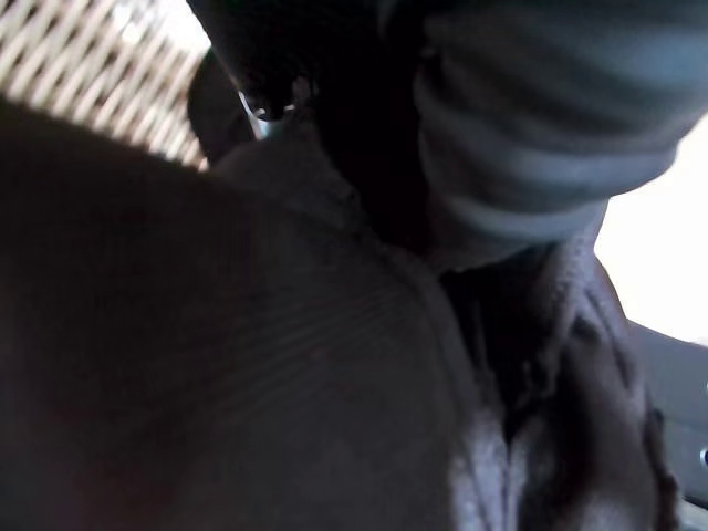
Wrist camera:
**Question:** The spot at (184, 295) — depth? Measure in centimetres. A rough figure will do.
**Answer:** 5 centimetres from the camera.

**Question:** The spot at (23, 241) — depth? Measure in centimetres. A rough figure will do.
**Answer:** 4 centimetres from the camera.

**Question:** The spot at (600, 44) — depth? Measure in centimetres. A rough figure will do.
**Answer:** 5 centimetres from the camera.

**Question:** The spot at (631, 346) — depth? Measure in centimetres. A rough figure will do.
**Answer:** 8 centimetres from the camera.

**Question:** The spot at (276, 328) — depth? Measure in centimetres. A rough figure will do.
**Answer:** 5 centimetres from the camera.

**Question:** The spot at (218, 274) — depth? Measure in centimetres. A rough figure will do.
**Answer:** 5 centimetres from the camera.

